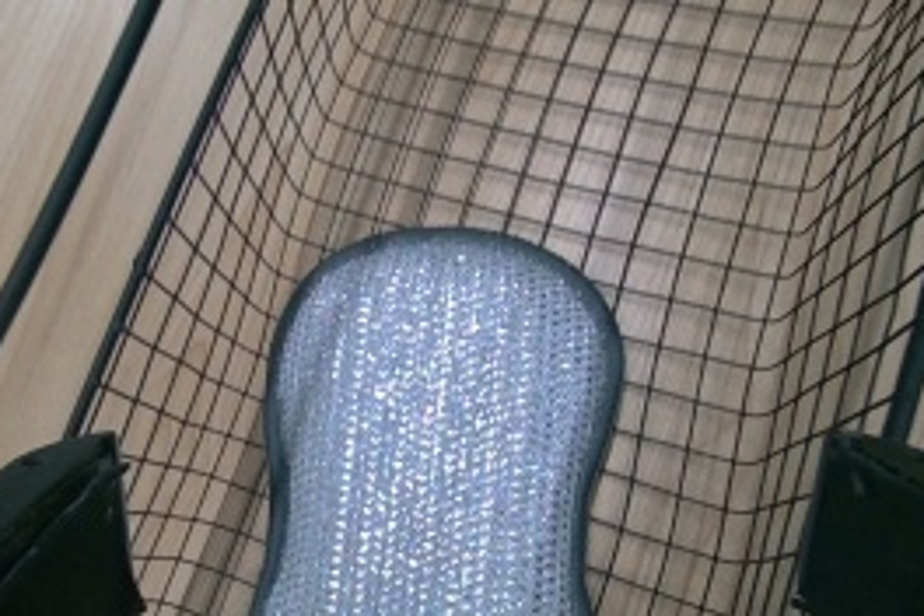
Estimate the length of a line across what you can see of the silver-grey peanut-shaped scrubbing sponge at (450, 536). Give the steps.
Actual size: about 8.2 cm
Endpoints: (271, 529), (582, 542)
Size in pixels = sqrt((582 - 271)^2 + (542 - 529)^2) = 311 px
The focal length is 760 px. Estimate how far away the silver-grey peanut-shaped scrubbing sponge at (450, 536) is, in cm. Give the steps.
Depth = focal length * actual size / size in pixels = 760 * 8.2 / 311 = 20.0 cm
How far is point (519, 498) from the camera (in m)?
0.193
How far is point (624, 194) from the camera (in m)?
0.221
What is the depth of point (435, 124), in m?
0.238
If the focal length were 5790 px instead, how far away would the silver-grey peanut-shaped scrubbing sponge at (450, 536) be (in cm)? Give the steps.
Depth = focal length * actual size / size in pixels = 5790 * 8.2 / 311 = 152.7 cm
